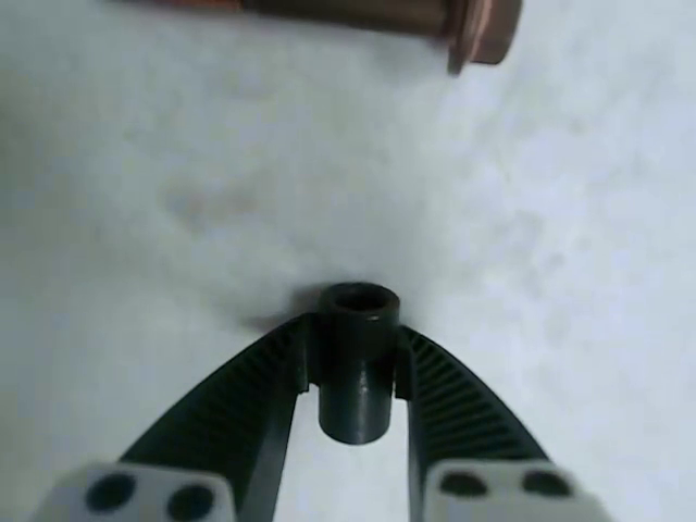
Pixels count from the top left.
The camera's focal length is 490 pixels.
Question: Give me the range from the camera to the sleeve located at column 357, row 380. Report lengths in centimeters.
Answer: about 11.4 centimeters

Question: Is the point at column 37, row 488 less than 19 centimeters out from the lens? Yes or no?
Answer: yes

Question: Please identify which of the point at column 45, row 357 and the point at column 145, row 136 is nearest the camera.
Answer: the point at column 145, row 136

Question: Distance of the point at column 113, row 293 relative to the point at column 402, row 249? Report lengths in centimeters.
Answer: about 6.7 centimeters

Question: I wonder if the point at column 265, row 59 is further away from the camera than the point at column 342, row 420. Yes or no?
Answer: no

Question: Say the depth of the point at column 402, row 249. Report lengths in centimeters.
Answer: about 10.7 centimeters

Question: What distance separates the point at column 113, row 293 from the camera? Report lengths in centimeters.
Answer: about 11.2 centimeters

